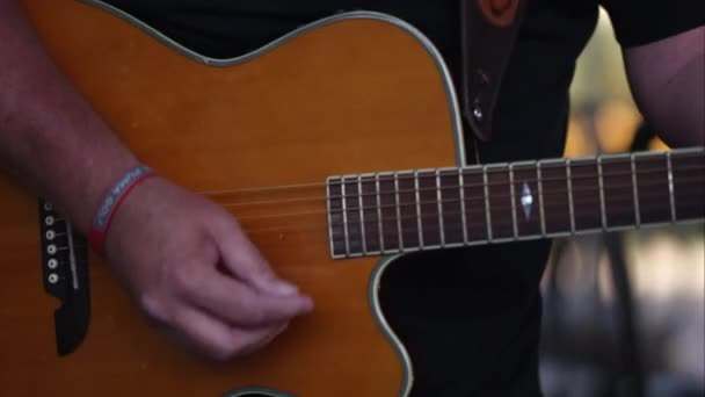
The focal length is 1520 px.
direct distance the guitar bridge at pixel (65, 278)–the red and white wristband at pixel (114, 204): 3.4 in
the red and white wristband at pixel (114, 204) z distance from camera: 40.6 in
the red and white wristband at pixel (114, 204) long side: 2.5 in
